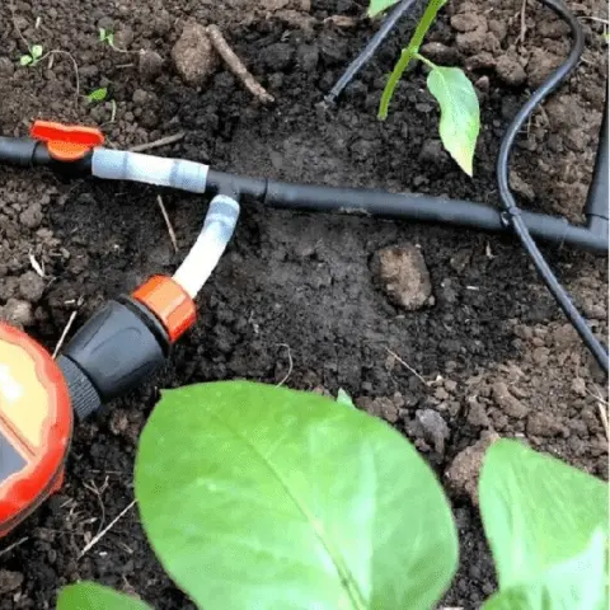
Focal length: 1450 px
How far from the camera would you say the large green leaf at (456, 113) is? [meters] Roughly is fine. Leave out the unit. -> 0.68
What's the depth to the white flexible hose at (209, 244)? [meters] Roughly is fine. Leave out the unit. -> 0.69
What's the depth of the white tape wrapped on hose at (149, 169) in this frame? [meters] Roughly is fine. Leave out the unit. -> 0.72
